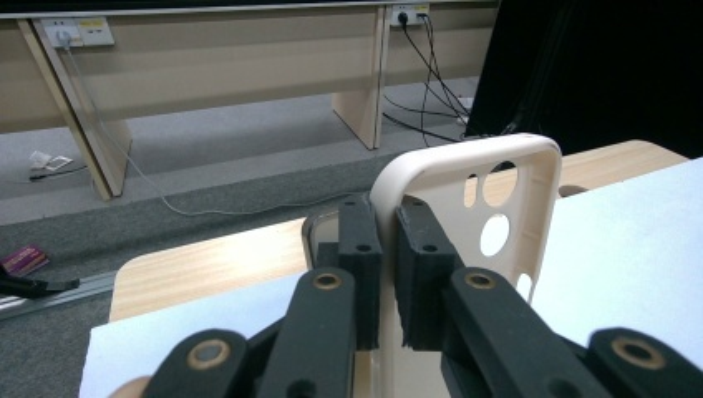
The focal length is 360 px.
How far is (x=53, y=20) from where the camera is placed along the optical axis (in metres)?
1.121

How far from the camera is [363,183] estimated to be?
64.70 inches

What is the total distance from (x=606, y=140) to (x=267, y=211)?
49.61 inches

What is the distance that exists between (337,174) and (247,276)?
4.433 ft

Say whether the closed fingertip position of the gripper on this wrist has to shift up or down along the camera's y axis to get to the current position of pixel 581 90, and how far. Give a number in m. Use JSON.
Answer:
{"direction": "up", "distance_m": 0.387}

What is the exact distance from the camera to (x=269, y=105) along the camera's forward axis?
2323 millimetres

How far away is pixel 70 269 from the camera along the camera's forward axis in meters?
1.247

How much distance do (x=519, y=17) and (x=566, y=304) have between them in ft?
4.128

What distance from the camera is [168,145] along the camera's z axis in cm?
192.9

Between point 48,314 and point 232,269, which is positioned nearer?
point 232,269

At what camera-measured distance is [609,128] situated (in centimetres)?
118.0

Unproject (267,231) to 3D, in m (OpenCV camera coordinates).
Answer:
(-0.096, 0.037, 0.414)

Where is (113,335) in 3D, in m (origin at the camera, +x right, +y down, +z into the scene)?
(-0.188, 0.108, 0.282)

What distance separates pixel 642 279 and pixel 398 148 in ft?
5.224

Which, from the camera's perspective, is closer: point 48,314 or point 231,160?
point 48,314

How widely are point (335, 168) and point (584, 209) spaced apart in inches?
54.22

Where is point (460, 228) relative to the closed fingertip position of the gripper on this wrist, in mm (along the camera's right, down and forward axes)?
(30, 3, 19)

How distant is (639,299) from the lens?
1.041 feet

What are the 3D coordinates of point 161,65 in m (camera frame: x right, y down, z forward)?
(-0.704, -0.498, 1.329)

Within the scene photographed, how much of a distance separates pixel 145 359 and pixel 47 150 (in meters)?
2.182

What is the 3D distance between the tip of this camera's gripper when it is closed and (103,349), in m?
0.276

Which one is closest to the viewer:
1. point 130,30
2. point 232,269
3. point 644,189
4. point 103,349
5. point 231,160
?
point 103,349

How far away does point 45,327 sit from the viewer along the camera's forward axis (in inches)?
42.27

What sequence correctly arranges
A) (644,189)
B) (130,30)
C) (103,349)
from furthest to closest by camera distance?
1. (130,30)
2. (644,189)
3. (103,349)

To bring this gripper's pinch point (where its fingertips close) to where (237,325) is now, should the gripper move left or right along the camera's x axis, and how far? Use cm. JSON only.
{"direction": "left", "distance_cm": 10.1}

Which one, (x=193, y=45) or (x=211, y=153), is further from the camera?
(x=211, y=153)

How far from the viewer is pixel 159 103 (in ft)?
4.633
